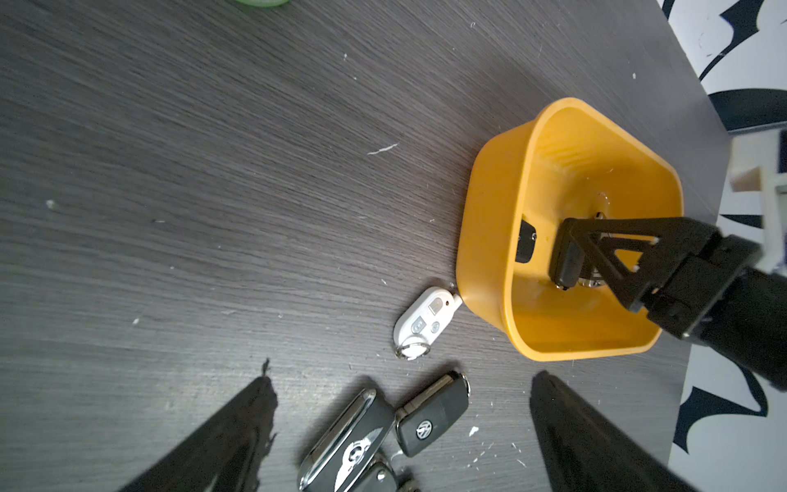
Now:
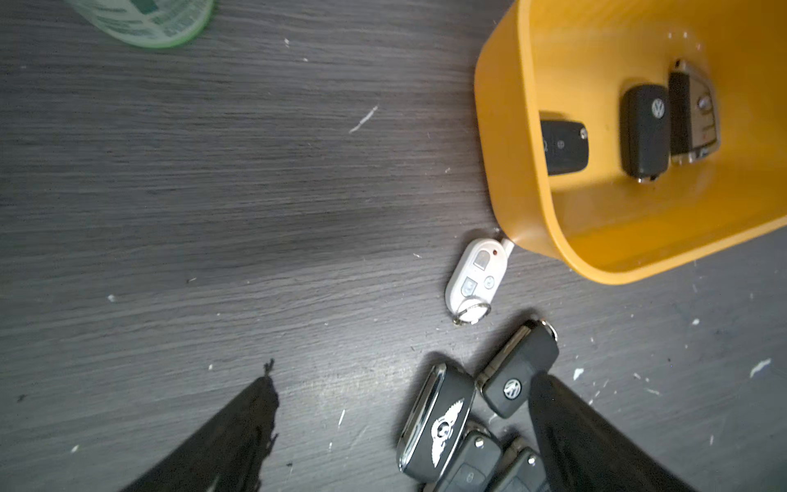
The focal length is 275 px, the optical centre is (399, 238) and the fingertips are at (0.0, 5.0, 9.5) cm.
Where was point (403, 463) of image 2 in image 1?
[305, 482]
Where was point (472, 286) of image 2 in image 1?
[421, 325]
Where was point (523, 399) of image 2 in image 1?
[431, 440]
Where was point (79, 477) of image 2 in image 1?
out of view
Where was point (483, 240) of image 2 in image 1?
[441, 289]
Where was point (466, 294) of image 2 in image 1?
[414, 331]
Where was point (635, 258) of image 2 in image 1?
[543, 344]
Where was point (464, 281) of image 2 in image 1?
[416, 319]
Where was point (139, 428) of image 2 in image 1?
[4, 368]
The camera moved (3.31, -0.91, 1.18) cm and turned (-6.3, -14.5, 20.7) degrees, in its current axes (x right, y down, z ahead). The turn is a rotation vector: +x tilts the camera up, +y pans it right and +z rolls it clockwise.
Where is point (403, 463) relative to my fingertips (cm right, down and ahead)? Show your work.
Same point in image 1: (305, 482)
Lens distortion: small, but non-square pixels can throw off triangulation
Depth ≈ 16.7 cm
Right of the camera ≈ 0.2 cm
Down from the camera ≈ 12.9 cm
From the fingertips = (right, down, depth) − fingertips = (0.2, 12.9, 16.7) − (0.0, 5.0, 9.5) = (0.2, 7.9, 7.2) cm
Between the fingers? no
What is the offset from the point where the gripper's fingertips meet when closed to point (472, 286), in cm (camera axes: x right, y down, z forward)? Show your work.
Same point in image 1: (421, 325)
Lens distortion: small
Without the rotation = (421, 325) rotated by (6.3, 14.5, -20.7) degrees = (517, 271)
Disparity in x = 517 − 472 = 45 px
Pixels from centre = 517 − 399 = 118 px
Depth = (focal length × move right − pixels from centre × move ahead) / disparity = (275 × 3.31 − 118 × 1.18) / 45 = (910.25 − 139.24) / 45 = 771.01 / 45 = 17.1 cm
Right of the camera ≈ 4.5 cm
Down from the camera ≈ 2.8 cm
From the fingertips = (right, down, depth) − fingertips = (4.5, 2.8, 17.1) − (0.0, 5.0, 9.5) = (4.5, -2.2, 7.6) cm
Between the fingers? no
